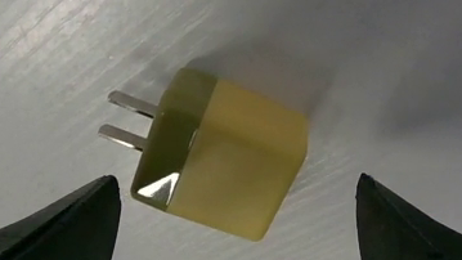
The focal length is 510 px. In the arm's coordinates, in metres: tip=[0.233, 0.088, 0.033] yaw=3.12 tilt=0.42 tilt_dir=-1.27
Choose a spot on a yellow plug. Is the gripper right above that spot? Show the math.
Yellow plug: pixel (224, 149)
Spot straight below the gripper: (235, 191)
Error right in the image ≈ -0.001 m
Error up in the image ≈ 0.015 m
Image right, in the arm's axes = (cos(yaw), sin(yaw)) = (cos(3.12), sin(3.12)) = (-1.000, 0.022)
Image up, in the arm's axes = (-sin(yaw), cos(yaw)) = (-0.022, -1.000)
Move = error right × image right + error up × image up = -0.001 × (-1.000, 0.022) + 0.015 × (-0.022, -1.000) = (0.001, -0.015) m
New position = tip + move = (0.233, 0.088) + (0.001, -0.015) = (0.234, 0.073) m
Distance to move = √(0.001² + (-0.015)²) = 0.015 m
Lined up (within 0.02 m)? 0.015 < 0.02, so yes
